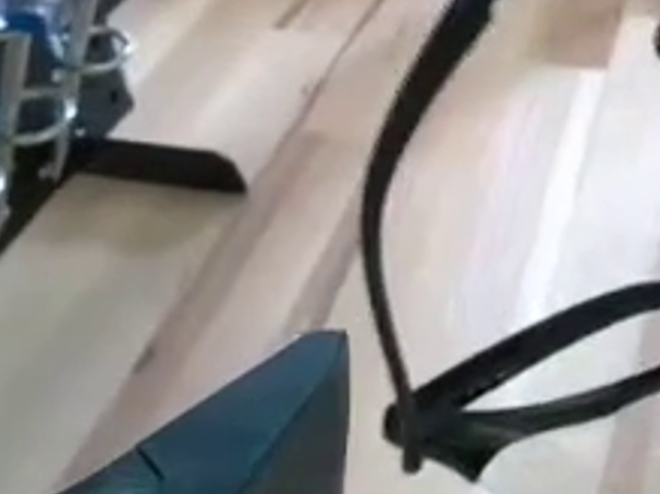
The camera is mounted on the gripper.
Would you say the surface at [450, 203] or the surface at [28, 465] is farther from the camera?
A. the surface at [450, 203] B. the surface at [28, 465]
A

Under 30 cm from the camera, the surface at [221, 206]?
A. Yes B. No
B

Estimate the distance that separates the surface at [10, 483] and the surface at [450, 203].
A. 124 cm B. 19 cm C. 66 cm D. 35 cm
B

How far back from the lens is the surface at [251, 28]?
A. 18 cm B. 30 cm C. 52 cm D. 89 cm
C

